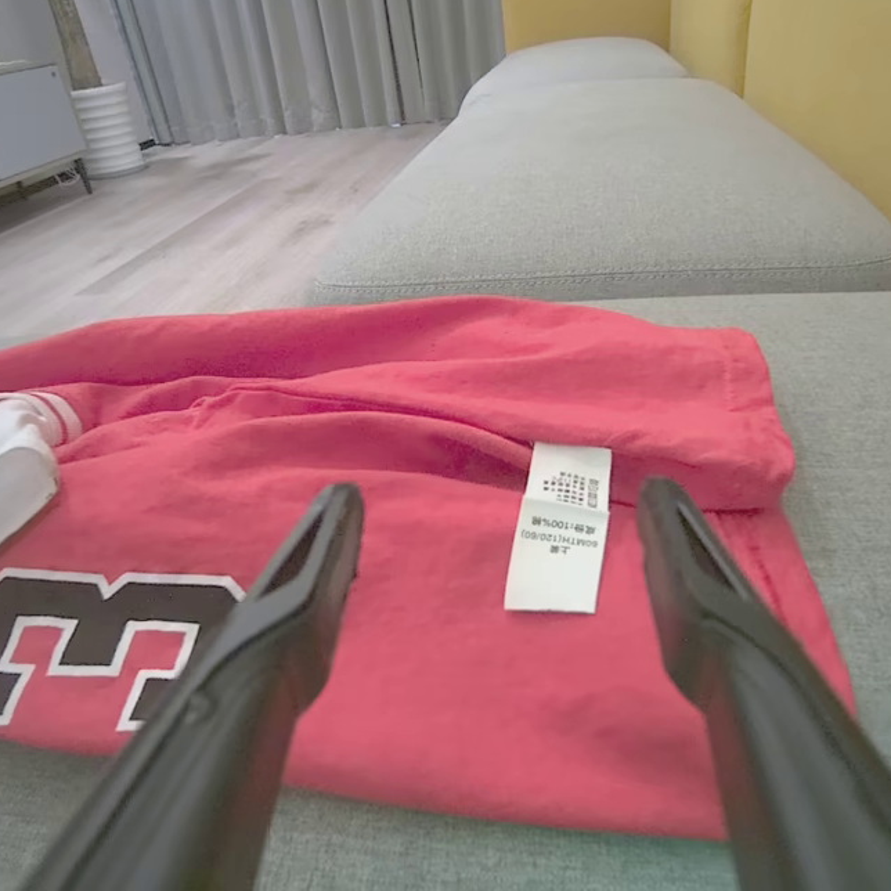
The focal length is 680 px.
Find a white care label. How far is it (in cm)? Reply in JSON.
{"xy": [561, 526], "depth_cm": 19.2}
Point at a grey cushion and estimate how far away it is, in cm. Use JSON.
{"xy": [603, 190], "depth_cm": 64.2}
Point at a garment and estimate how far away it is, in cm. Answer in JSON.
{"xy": [498, 713], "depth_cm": 16.3}
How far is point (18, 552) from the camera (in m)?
0.193
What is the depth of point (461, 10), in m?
3.168
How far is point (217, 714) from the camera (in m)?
0.069
